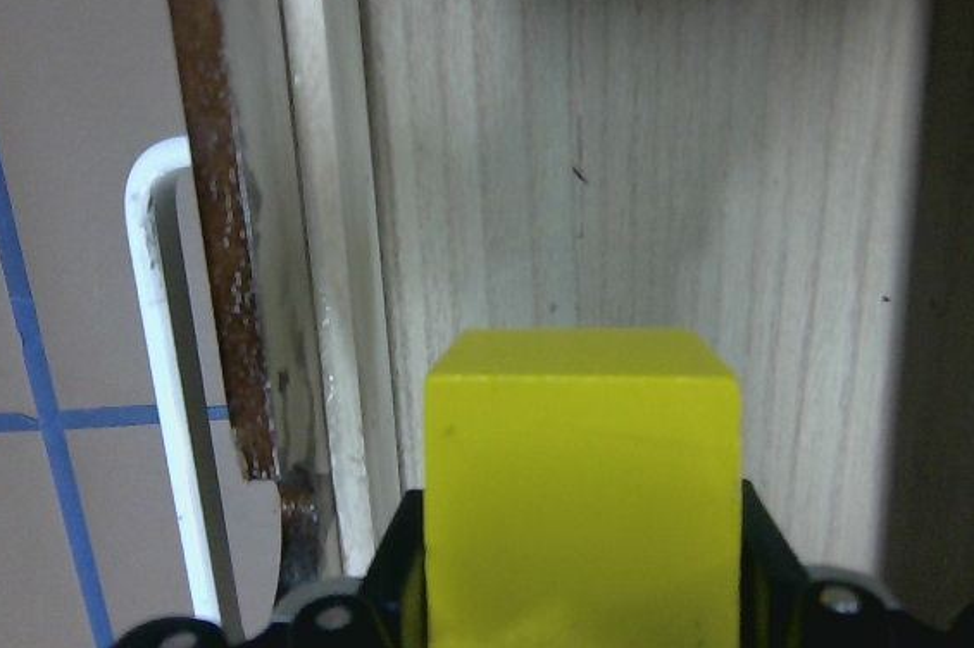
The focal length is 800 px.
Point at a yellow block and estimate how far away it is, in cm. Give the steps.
Pixel: (583, 512)
Opposite edges: (426, 489), (738, 489)
Apparent size = 738 - 426 = 312 px
Actual size ~ 5.1 cm
Depth = focal length * actual size / apparent size = 800 * 5.1 / 312 = 13.1 cm
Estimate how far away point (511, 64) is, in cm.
20.7
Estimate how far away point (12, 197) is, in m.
0.337
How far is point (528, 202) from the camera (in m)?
0.218
